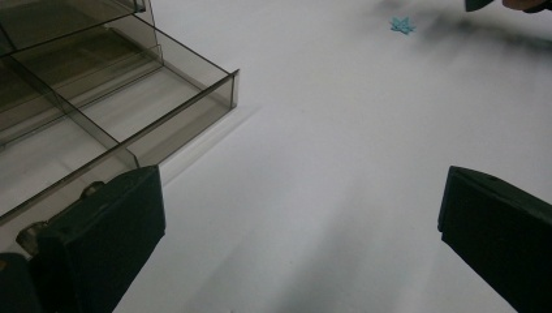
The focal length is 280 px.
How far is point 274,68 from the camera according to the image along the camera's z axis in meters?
0.234

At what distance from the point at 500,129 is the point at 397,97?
0.085 m

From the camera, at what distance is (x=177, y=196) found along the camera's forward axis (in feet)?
0.489

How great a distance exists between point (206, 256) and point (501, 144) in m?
0.227

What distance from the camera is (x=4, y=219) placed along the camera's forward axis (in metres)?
0.098

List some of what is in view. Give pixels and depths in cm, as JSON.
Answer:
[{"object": "star", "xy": [402, 24], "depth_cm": 32.0}]

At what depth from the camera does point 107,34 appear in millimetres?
225

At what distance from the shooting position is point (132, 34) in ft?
0.692

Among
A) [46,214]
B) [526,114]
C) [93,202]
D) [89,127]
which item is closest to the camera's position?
[93,202]

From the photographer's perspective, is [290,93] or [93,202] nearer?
[93,202]

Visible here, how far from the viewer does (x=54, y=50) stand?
205 millimetres

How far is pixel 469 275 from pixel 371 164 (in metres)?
0.077

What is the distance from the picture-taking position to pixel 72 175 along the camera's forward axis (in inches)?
4.41

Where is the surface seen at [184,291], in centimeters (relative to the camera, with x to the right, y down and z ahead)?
(-4.0, 5.8, 12.1)

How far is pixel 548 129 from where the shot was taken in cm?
23.4

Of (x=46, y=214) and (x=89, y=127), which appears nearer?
(x=46, y=214)

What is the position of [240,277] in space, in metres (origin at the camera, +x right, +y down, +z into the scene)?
(-0.016, 0.055, 0.128)

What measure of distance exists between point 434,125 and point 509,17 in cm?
30.8
